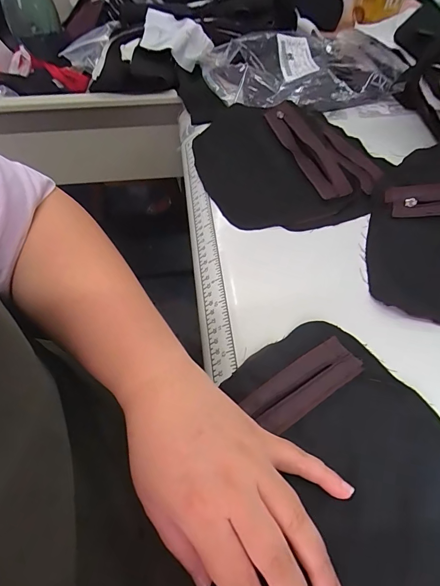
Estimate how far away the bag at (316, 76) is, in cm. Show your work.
Edge pixels: (202, 74), (405, 69)
Actual size ≈ 28.8 cm
Size in pixels = √((405 − 202)² + (74 − 69)²) = 203 px
Focal length ≈ 370 px
Distance from the camera = focal length × actual size / size in pixels = 370 × 28.8 / 203 = 52.5 cm
